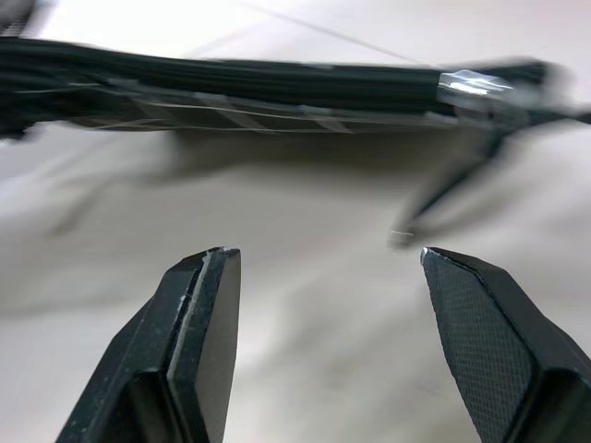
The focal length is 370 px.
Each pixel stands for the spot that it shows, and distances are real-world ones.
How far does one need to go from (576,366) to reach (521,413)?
1.2 cm

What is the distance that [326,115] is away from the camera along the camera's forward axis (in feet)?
0.442

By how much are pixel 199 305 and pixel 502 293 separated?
5.7 centimetres

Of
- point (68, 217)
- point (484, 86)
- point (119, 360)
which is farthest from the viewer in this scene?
point (68, 217)

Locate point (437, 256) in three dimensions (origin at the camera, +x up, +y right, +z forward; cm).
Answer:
(-0.9, 3.8, 9.4)

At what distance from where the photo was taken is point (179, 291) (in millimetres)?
69

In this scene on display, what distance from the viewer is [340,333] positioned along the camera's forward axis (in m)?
0.130

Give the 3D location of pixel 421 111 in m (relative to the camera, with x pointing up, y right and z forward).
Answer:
(0.038, 0.045, 0.125)

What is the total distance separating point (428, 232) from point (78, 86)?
0.158 m

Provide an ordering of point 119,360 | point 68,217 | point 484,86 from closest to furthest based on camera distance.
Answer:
1. point 119,360
2. point 484,86
3. point 68,217

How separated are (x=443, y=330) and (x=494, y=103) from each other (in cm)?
7.7

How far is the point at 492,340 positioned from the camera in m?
0.067

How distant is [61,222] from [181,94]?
137mm

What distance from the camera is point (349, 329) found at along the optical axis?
0.425 ft

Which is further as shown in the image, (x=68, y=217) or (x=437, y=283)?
(x=68, y=217)

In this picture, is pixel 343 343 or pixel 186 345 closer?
pixel 186 345

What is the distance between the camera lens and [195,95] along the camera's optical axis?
0.454 feet

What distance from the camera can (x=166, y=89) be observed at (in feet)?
0.459

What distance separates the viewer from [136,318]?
2.51 inches

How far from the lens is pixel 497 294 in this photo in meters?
0.069

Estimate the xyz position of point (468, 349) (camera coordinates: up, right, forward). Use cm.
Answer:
(-2.7, 3.7, 7.6)

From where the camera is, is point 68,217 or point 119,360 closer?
point 119,360
